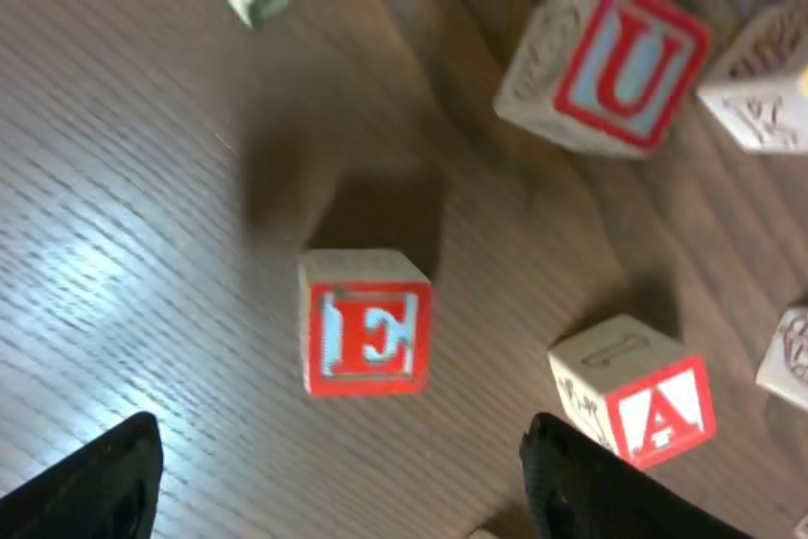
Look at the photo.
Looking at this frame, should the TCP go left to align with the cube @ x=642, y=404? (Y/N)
N
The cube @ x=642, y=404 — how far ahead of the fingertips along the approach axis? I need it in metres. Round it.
0.03
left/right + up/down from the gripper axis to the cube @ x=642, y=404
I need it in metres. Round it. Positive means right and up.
(0.08, -0.02)
